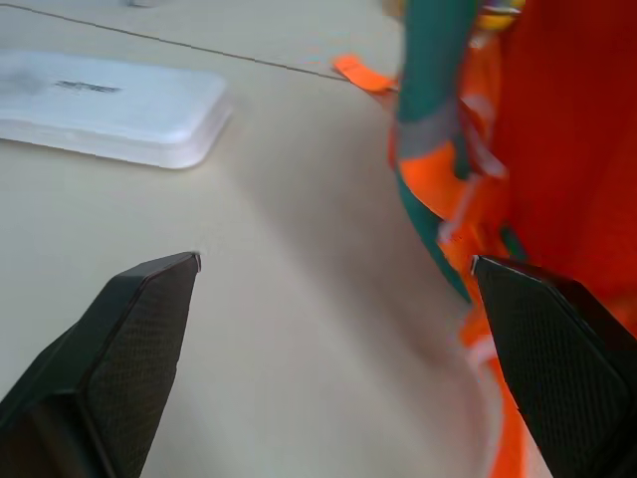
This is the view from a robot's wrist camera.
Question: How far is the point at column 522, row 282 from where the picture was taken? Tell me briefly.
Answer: I'd say 80 millimeters.

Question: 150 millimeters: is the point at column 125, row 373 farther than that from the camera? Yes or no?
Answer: No.

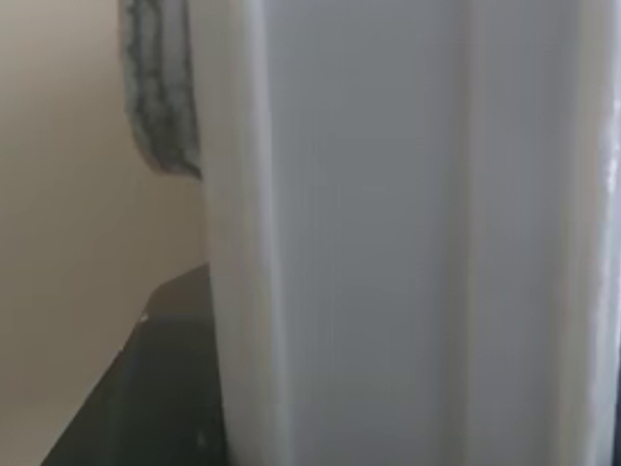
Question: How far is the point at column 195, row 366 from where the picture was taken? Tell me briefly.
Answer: I'd say 69 millimeters.

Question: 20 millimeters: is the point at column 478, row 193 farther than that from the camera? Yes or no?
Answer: Yes.

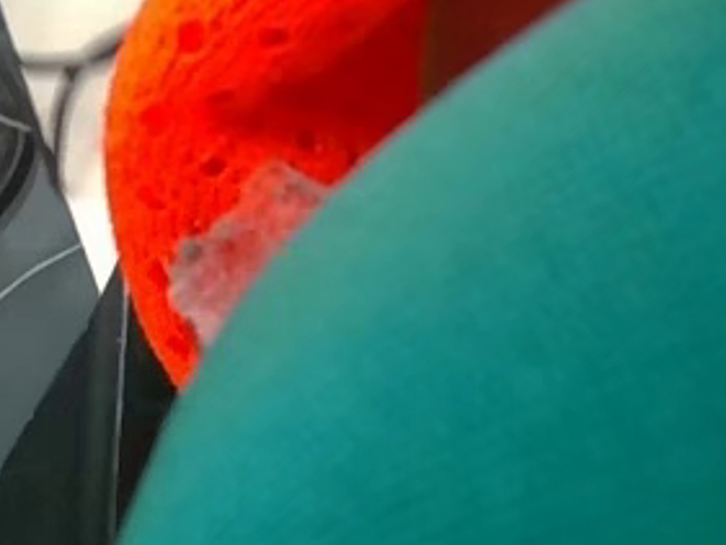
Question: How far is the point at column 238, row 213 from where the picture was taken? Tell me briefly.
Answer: I'd say 65 millimeters.

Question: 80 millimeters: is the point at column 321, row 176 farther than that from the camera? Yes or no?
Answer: No.

